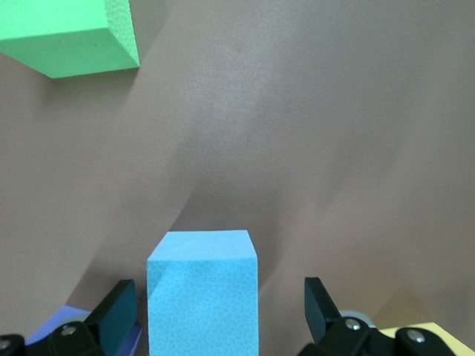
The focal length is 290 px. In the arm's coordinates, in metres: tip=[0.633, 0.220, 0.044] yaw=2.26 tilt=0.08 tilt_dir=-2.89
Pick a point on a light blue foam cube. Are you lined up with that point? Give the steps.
Light blue foam cube: at (202, 272)
Spot straight below the gripper: (220, 283)
Error right in the image ≈ -0.009 m
Error up in the image ≈ 0.010 m
Image right, in the arm's axes = (cos(yaw), sin(yaw)) = (cos(2.26), sin(2.26)) = (-0.636, 0.772)
Image up, in the arm's axes = (-sin(yaw), cos(yaw)) = (-0.772, -0.636)
Move = error right × image right + error up × image up = -0.009 × (-0.636, 0.772) + 0.010 × (-0.772, -0.636) = (-0.002, -0.013) m
Goal = tip + move = (0.633, 0.220) + (-0.002, -0.013) = (0.631, 0.207) m
Distance to move = √((-0.002)² + (-0.013)²) = 0.013 m
Lined up (within 0.02 m)? 0.013 < 0.02, so yes
